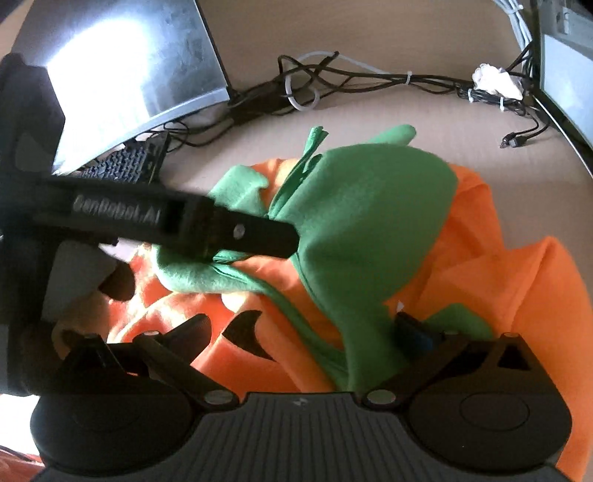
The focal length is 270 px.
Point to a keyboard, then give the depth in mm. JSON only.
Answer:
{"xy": [126, 163], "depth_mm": 395}

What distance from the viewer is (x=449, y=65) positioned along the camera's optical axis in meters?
0.31

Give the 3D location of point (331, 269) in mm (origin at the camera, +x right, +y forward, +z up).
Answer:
(15, 127, -8)

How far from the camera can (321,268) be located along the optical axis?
12.8cm

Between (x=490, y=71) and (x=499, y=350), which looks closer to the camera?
(x=499, y=350)

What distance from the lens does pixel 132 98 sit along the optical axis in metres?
0.29

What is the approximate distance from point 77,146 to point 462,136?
640mm

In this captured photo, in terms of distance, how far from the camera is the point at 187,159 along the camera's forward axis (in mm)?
410

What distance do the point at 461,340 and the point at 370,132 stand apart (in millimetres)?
274

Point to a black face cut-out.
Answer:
(245, 334)

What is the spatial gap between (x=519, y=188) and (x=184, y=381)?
273mm

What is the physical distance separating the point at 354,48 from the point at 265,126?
18.9 cm

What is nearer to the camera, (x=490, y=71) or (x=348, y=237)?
(x=348, y=237)

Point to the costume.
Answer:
(519, 282)

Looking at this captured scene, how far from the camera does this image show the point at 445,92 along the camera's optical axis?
1.022 ft

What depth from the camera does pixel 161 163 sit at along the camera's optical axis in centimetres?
40.6

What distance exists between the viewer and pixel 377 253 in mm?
126

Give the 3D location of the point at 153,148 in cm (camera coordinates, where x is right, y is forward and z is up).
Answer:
(-24.0, 39.1, 17.1)

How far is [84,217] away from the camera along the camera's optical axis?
74 millimetres

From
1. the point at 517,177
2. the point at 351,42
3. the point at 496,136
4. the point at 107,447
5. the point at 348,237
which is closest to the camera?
the point at 107,447
